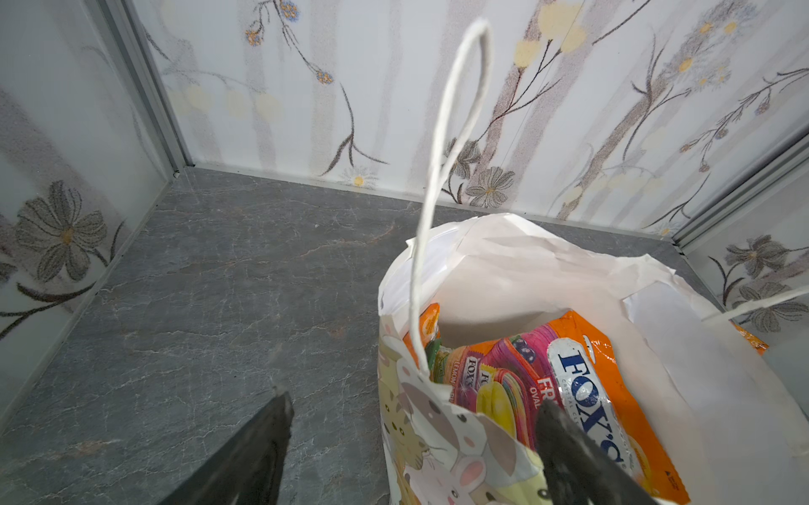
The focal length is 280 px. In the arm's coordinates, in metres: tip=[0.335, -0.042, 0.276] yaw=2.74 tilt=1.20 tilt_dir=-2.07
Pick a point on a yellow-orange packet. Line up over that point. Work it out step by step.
Yellow-orange packet: pixel (661, 482)
Spot straight below the gripper: (344, 481)
Offset right in the image ~ 0.188 m
Offset up in the image ~ -0.011 m
Image right, in the arm's axes = (cos(yaw), sin(yaw)) = (cos(2.74), sin(2.74)) = (-0.920, 0.391)
Image up, in the arm's axes = (-sin(yaw), cos(yaw)) = (-0.391, -0.920)
Move = offset right * image right + offset up * image up = 0.188 * (-0.920, 0.391) + (-0.011) * (-0.391, -0.920) = (-0.169, 0.084) m
Target = tip + move = (0.335, -0.042) + (-0.169, 0.084) = (0.166, 0.042) m
Length of the move = sqrt((-0.169)**2 + 0.084**2) = 0.189 m
Lined up already (within 0.02 m)? 0.189 >= 0.02, so no
